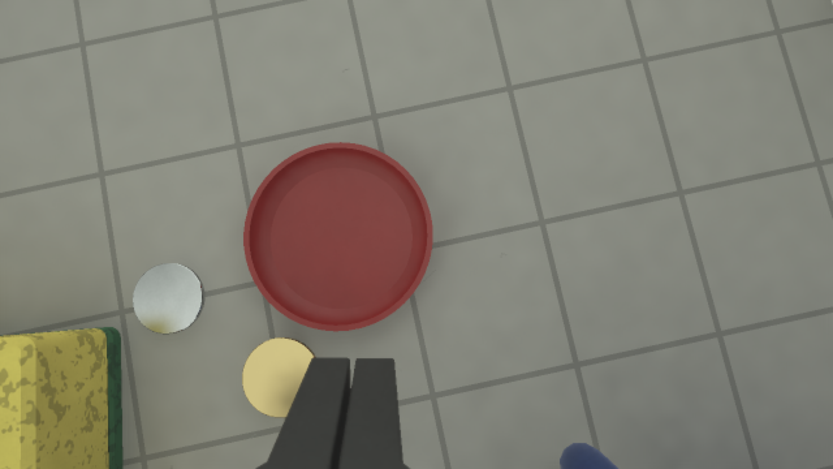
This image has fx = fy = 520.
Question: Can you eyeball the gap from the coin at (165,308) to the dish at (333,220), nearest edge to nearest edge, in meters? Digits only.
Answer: 0.018

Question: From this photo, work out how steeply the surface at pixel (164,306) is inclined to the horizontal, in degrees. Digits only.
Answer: 0

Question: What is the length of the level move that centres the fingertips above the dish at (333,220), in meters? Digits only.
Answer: 0.037

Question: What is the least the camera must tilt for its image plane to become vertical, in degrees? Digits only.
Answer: 84

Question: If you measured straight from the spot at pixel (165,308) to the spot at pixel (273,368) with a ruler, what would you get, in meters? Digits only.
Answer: 0.037

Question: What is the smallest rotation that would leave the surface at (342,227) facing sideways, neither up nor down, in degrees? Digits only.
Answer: 90

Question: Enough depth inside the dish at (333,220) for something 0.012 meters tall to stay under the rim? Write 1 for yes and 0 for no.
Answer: 0

